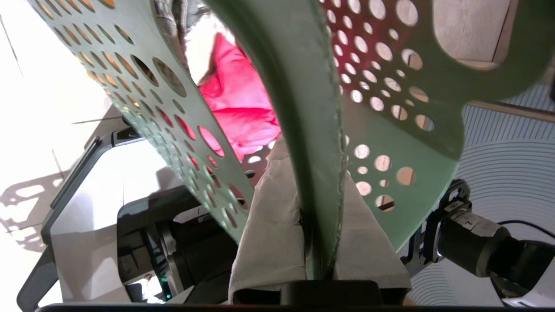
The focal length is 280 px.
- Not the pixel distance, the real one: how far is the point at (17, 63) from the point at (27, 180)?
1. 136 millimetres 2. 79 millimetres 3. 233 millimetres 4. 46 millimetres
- 3
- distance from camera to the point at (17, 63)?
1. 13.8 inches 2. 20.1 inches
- 2
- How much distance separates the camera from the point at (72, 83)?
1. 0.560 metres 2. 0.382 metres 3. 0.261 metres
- 1
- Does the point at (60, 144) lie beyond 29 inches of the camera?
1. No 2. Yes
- 1
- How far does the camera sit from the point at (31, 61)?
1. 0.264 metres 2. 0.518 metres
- 2
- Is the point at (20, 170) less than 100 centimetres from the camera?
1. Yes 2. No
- 1
